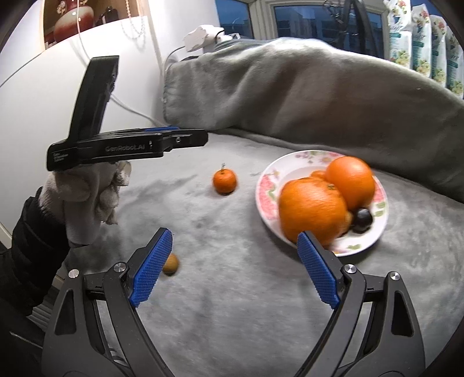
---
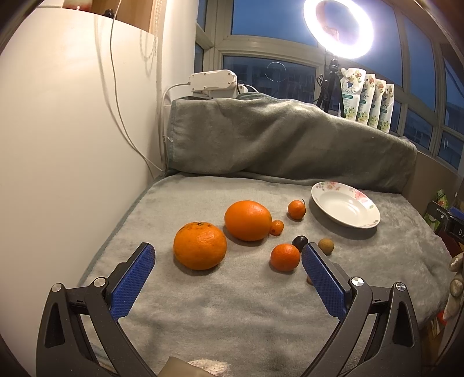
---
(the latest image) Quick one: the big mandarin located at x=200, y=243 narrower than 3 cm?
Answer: No
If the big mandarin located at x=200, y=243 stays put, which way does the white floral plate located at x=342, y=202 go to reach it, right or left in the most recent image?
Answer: Left
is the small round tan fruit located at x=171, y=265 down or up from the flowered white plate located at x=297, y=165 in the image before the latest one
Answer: Down
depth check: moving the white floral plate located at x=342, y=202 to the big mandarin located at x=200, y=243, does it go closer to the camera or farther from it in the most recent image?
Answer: Closer
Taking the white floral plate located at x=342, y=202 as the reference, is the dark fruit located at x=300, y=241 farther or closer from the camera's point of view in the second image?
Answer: Closer
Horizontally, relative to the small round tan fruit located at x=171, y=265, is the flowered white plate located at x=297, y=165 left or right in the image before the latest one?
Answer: Right
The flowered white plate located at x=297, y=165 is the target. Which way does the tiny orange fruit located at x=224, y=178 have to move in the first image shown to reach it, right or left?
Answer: Right
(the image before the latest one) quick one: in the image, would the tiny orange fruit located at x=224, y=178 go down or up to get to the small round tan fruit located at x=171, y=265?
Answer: Down
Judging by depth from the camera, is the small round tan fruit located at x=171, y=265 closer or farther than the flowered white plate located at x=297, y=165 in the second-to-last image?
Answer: Closer
